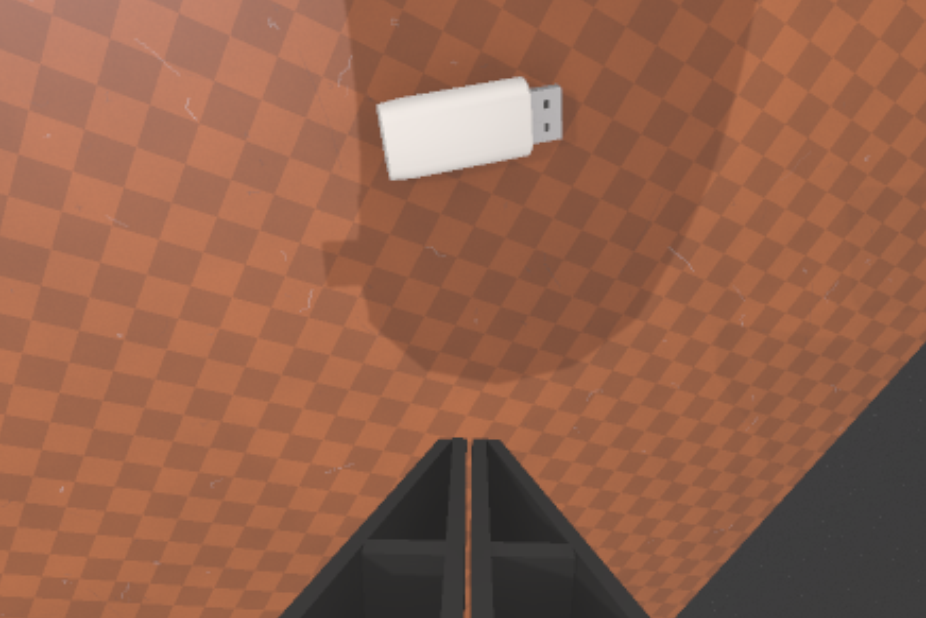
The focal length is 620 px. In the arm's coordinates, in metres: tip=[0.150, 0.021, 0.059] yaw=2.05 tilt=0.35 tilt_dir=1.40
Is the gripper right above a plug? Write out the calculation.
Plug: pixel (468, 126)
Going straight down, the gripper lands at: (365, 179)
Offset right in the picture ~ 0.026 m
Offset up in the picture ~ 0.015 m
Picture right, in the arm's axes = (cos(yaw), sin(yaw)) = (cos(2.05), sin(2.05)) = (-0.461, 0.887)
Picture up, in the arm's axes = (-sin(yaw), cos(yaw)) = (-0.887, -0.461)
Move = offset right * picture right + offset up * picture up = 0.026 * (-0.461, 0.887) + 0.015 * (-0.887, -0.461) = (-0.025, 0.016) m
New position = tip + move = (0.150, 0.021) + (-0.025, 0.016) = (0.125, 0.037) m
Length of the move = sqrt((-0.025)**2 + 0.016**2) = 0.030 m
Lined up (within 0.02 m)? 0.030 >= 0.02, so no
